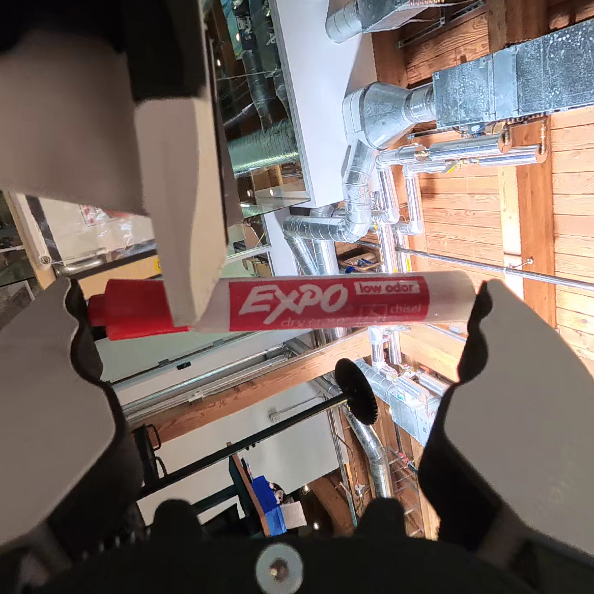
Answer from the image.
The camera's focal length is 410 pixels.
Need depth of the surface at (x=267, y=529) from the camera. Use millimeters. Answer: From the viewpoint of this photo, the surface at (x=267, y=529) is 2341 millimeters away.
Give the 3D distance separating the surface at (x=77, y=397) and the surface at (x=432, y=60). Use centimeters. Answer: The distance separating the surface at (x=77, y=397) and the surface at (x=432, y=60) is roughly 366.7 centimeters.
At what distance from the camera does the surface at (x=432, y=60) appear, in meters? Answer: The depth of the surface at (x=432, y=60) is 3.077 meters.
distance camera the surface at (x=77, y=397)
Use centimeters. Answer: The surface at (x=77, y=397) appears at a camera distance of 7.8 centimeters.
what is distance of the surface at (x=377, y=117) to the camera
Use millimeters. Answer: The surface at (x=377, y=117) lies at roughly 2851 millimeters from the camera.
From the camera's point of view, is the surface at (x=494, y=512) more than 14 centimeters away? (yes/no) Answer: no
